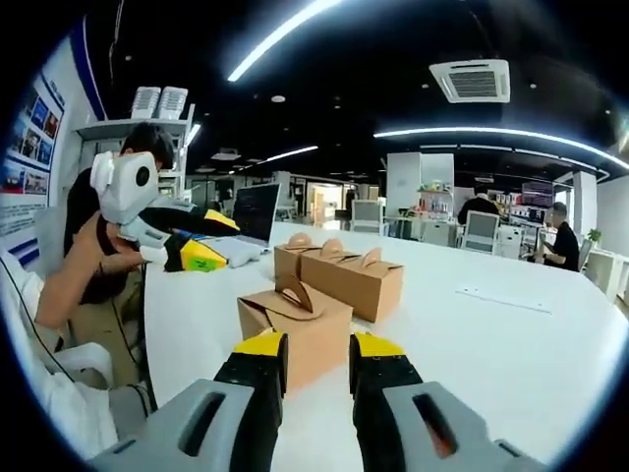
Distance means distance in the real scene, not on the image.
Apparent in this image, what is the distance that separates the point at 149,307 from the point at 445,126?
14.776ft

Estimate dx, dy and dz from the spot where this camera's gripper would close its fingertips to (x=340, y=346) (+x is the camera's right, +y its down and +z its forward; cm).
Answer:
(1.5, 7.1, 8.8)

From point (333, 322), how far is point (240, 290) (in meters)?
0.298

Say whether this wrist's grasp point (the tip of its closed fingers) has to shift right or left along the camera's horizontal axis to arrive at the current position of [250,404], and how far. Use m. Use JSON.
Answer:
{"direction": "left", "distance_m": 0.032}

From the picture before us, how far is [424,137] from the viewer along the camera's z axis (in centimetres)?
400.5

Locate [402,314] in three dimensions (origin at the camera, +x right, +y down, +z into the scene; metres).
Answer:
(0.157, 0.143, 0.345)

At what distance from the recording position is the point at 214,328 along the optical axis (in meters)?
0.277

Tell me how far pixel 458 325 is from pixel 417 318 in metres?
0.083

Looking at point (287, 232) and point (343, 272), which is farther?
point (287, 232)

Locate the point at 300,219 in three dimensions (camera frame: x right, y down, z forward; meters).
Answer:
(-0.468, -0.458, 5.360)

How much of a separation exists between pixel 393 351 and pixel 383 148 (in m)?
5.896

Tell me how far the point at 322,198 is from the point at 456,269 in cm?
489.1

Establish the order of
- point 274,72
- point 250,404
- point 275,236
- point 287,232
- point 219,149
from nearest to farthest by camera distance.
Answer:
point 250,404
point 275,236
point 287,232
point 274,72
point 219,149

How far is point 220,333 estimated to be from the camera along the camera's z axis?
266 mm

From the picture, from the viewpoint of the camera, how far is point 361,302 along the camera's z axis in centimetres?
33.6

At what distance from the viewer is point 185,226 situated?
22.2 centimetres

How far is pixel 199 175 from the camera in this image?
508.4 cm

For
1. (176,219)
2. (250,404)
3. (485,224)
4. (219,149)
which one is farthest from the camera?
(219,149)

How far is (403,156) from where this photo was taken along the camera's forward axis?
16.435 feet

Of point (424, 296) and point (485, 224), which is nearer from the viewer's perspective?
point (424, 296)

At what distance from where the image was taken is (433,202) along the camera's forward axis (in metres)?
3.460

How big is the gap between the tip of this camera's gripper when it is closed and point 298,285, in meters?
0.089

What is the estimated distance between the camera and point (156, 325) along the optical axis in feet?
0.795

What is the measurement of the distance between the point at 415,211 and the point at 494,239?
1.684 m

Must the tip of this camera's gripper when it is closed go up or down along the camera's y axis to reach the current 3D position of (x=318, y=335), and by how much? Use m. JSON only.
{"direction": "down", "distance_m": 0.041}

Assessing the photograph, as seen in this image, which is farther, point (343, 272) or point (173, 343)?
point (343, 272)

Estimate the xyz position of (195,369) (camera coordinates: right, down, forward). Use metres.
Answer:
(-0.152, 0.162, 0.182)
